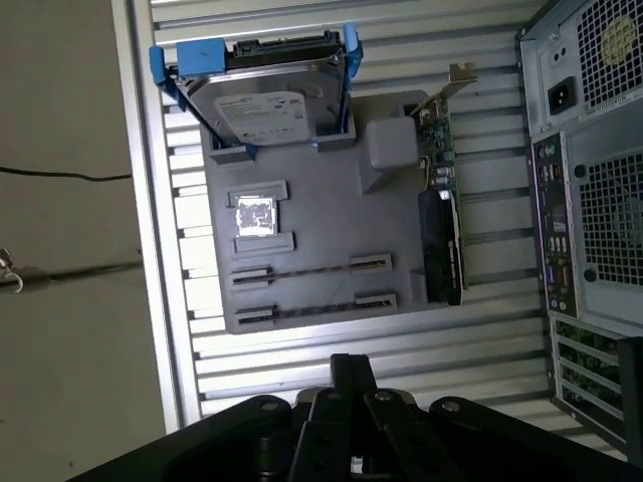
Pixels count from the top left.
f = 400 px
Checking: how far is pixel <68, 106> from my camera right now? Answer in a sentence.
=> The distance from the camera to pixel <68, 106> is 116.6cm.
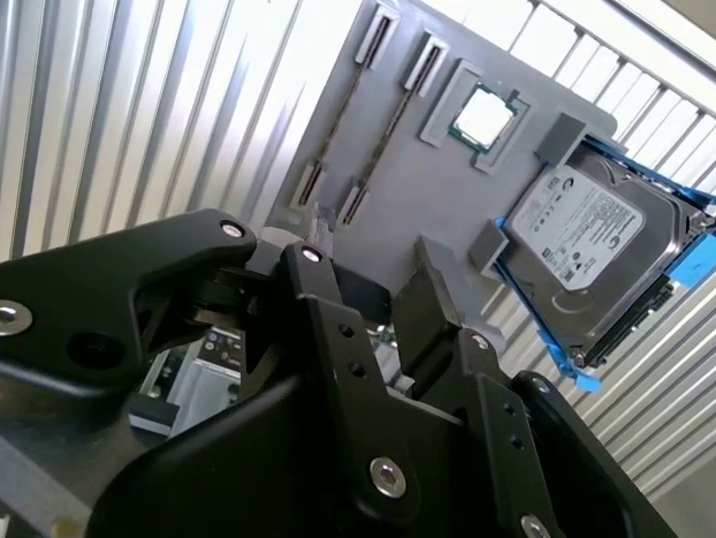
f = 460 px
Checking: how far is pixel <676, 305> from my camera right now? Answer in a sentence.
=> The distance from the camera to pixel <676, 305> is 42.9cm.
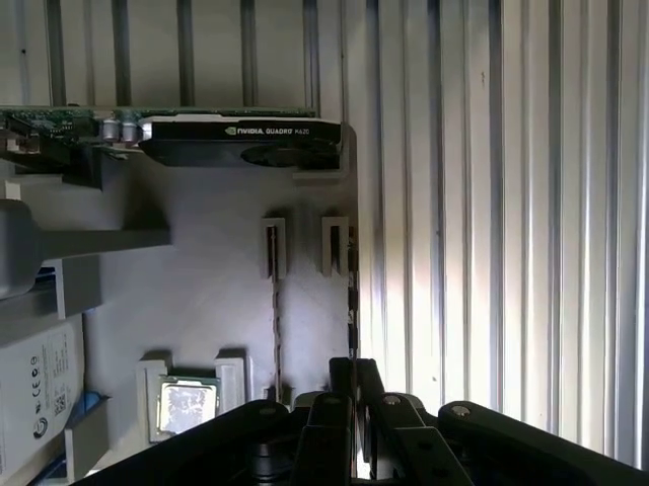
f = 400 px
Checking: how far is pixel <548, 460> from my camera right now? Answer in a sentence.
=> The distance from the camera to pixel <548, 460> is 8.6cm.
